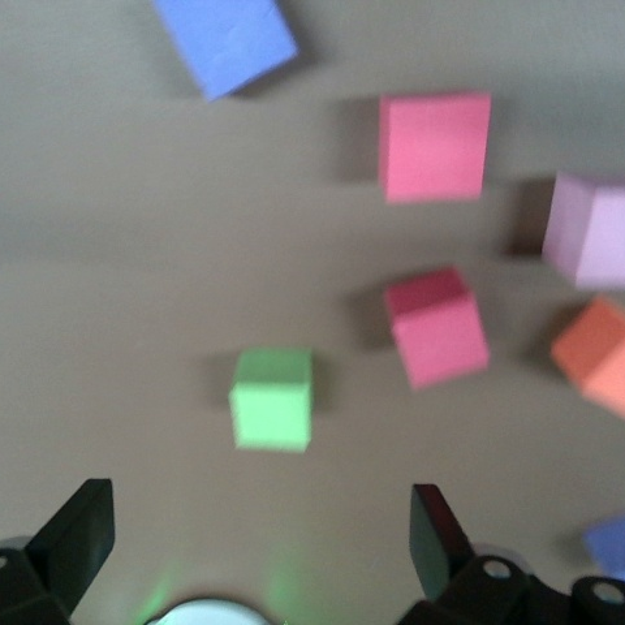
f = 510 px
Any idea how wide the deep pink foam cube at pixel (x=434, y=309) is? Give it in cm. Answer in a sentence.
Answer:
The real-world width of the deep pink foam cube at pixel (x=434, y=309) is close to 6.2 cm.
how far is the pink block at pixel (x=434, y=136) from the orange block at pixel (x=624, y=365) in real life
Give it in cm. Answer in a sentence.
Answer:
The 3D distance between the orange block at pixel (x=624, y=365) and the pink block at pixel (x=434, y=136) comes to 23.2 cm.
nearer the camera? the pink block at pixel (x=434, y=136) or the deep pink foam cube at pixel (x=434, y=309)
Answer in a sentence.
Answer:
Between the pink block at pixel (x=434, y=136) and the deep pink foam cube at pixel (x=434, y=309), the lens is nearest to the pink block.
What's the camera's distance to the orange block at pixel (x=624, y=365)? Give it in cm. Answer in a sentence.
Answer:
In camera coordinates, the orange block at pixel (x=624, y=365) has a depth of 37.9 cm.
